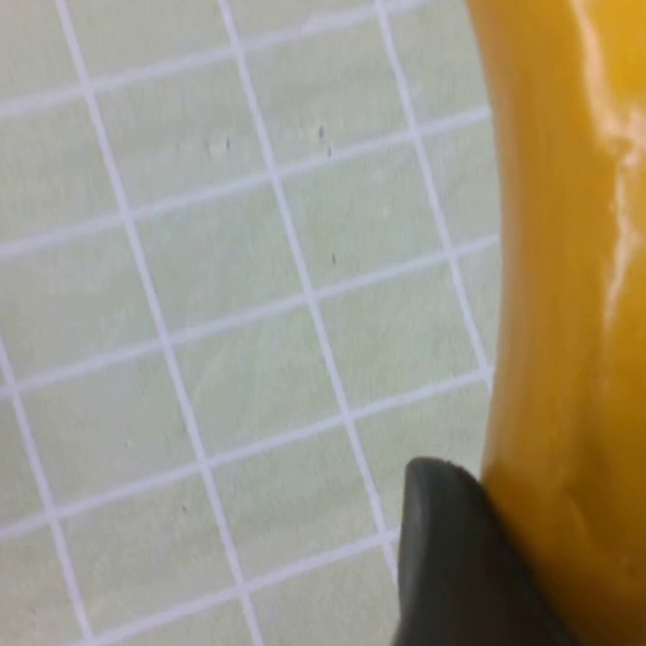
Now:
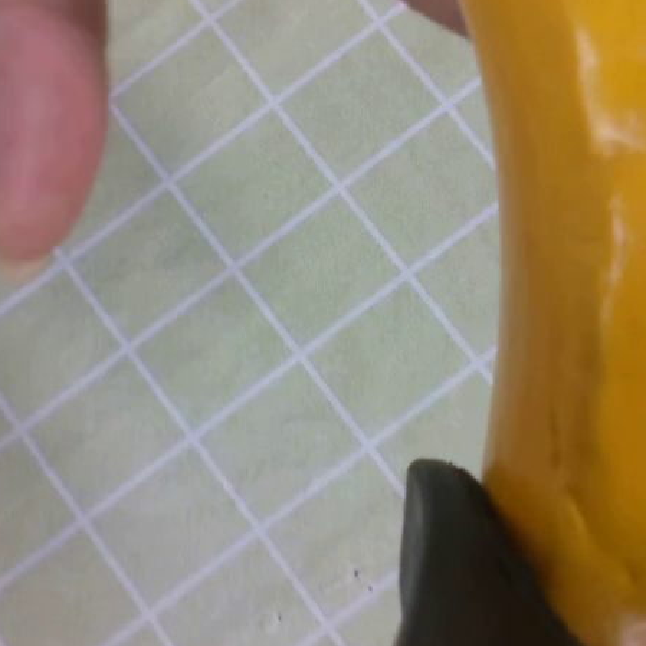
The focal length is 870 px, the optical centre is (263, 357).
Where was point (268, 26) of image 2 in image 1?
out of view
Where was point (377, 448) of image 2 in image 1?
[388, 21]
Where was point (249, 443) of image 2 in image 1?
out of view
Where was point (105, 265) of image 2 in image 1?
out of view
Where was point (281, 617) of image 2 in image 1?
[229, 151]
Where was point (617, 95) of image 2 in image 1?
moved
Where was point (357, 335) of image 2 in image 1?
out of view
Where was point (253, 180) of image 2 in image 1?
out of view
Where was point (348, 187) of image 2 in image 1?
out of view
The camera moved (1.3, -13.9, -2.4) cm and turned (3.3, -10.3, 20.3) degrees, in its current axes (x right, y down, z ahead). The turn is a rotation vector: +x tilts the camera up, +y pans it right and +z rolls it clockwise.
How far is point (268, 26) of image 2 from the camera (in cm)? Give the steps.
In image 1: out of view, so can't triangulate
Estimated depth ≈ 32.3 cm
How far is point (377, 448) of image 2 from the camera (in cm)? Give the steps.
In image 1: (388, 21)
Lens distortion: small
Without the rotation = (388, 21) rotated by (-3.3, 10.3, -20.3) degrees = (426, 18)
Disparity in y = 18 - 448 = -430 px
Pixels from centre = 18 - 357 = -339 px
Depth = (focal length · move down - pixels from centre · move ahead) / disparity = (870 · (-13.9) - (-339) · (-2.4)) / (-430) = (-12093 - 813.6) / (-430) = -12906.6 / (-430) = 30.0 cm
